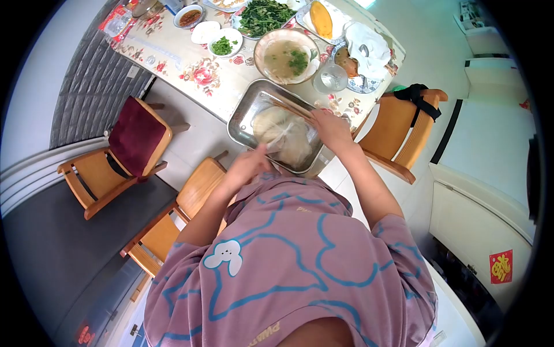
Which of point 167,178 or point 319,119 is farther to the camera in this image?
point 167,178

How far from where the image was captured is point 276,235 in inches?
9.56

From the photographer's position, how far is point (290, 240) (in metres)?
0.234

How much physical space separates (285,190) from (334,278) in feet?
0.665

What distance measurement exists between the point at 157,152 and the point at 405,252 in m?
1.116

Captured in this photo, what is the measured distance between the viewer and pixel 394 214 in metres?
0.293

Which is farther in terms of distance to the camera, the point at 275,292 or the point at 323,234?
the point at 323,234

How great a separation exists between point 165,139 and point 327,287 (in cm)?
98.7

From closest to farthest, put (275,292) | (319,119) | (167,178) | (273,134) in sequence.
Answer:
1. (275,292)
2. (319,119)
3. (273,134)
4. (167,178)

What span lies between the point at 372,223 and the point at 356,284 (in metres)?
0.230

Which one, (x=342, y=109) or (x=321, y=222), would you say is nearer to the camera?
(x=321, y=222)

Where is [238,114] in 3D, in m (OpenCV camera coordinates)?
(-0.098, -0.201, 0.518)

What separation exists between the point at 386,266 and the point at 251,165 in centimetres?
31.8

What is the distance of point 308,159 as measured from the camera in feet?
1.871

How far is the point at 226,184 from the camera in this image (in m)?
0.351

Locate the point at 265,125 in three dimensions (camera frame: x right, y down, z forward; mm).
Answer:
(-11, -144, 457)

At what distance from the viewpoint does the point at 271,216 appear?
0.273m

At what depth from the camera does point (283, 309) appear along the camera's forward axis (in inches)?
5.54

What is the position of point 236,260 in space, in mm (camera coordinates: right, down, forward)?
(-45, 112, 223)

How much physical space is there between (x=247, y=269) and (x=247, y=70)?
1.820 ft

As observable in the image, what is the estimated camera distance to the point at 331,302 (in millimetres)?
143

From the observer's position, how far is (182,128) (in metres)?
1.220

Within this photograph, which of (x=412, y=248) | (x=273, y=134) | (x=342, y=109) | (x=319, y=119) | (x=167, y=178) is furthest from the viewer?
(x=167, y=178)
